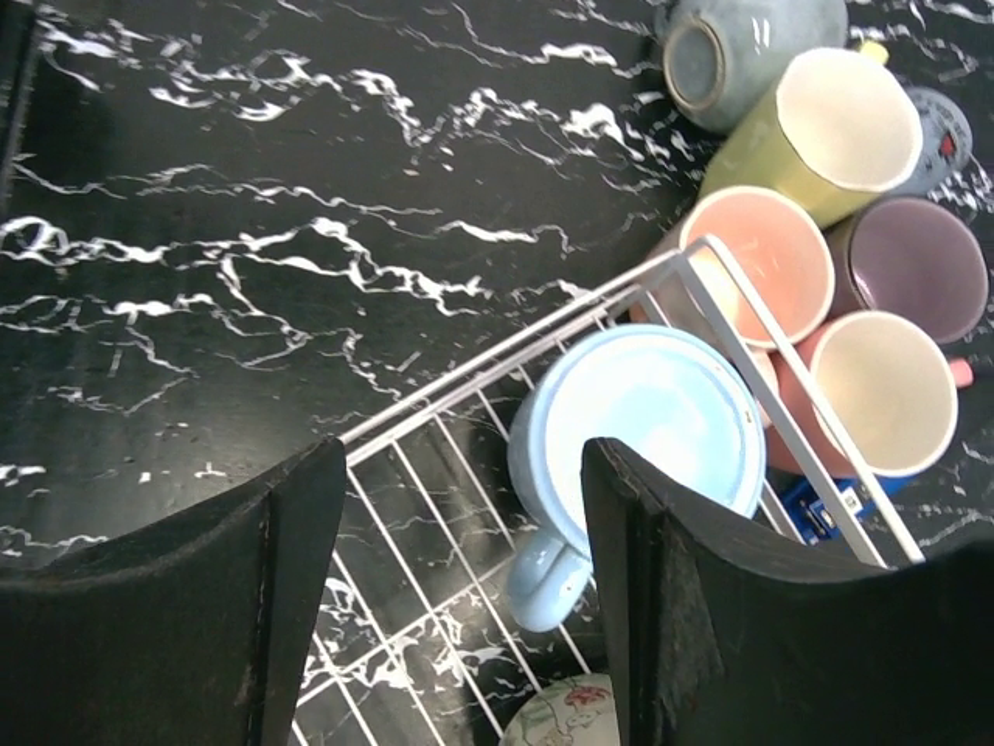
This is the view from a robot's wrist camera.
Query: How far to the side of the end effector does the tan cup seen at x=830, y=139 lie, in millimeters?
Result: right by 185mm
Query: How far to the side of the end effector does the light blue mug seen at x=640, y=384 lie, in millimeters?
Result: right by 67mm
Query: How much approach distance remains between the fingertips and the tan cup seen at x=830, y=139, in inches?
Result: approx. 8.3in
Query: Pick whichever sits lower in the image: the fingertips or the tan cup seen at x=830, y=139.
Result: the fingertips
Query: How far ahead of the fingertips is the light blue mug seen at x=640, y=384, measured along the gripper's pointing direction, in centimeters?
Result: approx. 7.3cm
